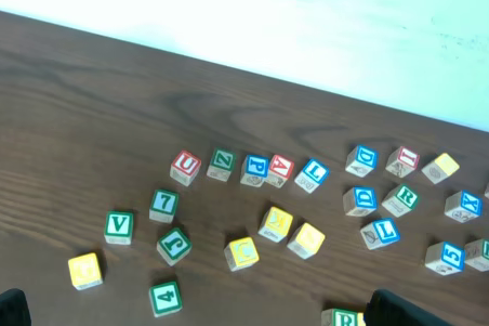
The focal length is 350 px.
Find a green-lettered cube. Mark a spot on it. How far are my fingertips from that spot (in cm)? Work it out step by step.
Where the fingertips would meet: at (191, 310), depth ≈ 9.5 cm
Green-lettered cube: at (164, 294), depth ≈ 38.6 cm
Ahead = object depth − fingertip depth = 38.6 − 9.5 = 29.1 cm
Right of the fingertips ≈ -3.2 cm
Down from the fingertips ≈ 8.5 cm
Total distance = √(ahead² + right² + down²) = √(29.1² + (-3.2)² + 8.5²) = 30.5 cm
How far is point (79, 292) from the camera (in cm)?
40.3
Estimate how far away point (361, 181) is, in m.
0.522
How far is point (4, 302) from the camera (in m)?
0.085
